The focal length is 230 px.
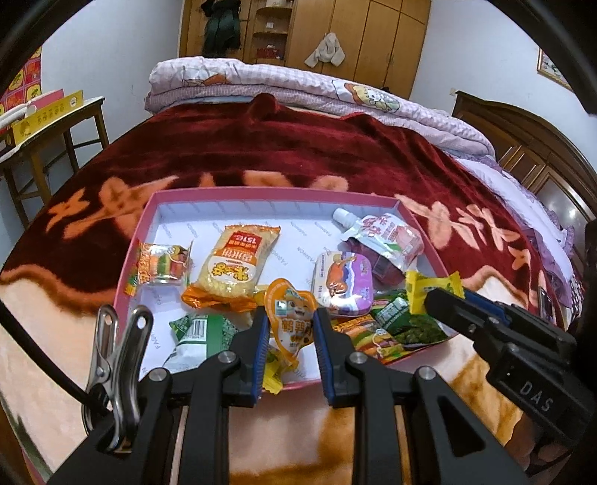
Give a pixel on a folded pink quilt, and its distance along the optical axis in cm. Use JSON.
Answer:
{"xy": [298, 86], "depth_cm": 74.1}

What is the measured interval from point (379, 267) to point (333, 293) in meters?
0.06

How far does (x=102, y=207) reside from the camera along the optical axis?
0.713 feet

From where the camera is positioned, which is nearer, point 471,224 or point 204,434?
point 204,434

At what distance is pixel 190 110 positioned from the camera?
0.57 m

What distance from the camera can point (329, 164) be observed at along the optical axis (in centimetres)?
38.3

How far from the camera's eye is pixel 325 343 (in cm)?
8.9

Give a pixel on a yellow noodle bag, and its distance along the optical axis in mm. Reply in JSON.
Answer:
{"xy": [234, 261], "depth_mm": 162}

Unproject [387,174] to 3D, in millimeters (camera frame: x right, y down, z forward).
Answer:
(198, -163, 410)

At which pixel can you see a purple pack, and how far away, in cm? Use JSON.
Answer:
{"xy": [343, 280], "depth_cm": 17.6}

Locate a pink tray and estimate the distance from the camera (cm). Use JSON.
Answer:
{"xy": [149, 208], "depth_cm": 18.1}

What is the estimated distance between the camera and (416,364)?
0.16 meters

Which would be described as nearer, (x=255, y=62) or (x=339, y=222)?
(x=339, y=222)

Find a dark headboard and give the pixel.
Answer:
(522, 141)

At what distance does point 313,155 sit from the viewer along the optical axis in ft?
1.30

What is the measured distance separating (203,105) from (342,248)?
68.9 cm

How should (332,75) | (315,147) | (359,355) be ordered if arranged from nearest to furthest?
(359,355) → (315,147) → (332,75)

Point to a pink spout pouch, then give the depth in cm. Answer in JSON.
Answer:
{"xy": [384, 234], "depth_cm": 20.4}

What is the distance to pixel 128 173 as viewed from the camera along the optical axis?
0.882 ft

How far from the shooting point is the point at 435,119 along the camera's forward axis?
2.796 ft

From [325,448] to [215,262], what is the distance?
15.5cm

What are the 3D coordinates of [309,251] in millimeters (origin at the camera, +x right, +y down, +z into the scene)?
(19, -3, 216)

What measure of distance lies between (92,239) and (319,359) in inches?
9.76
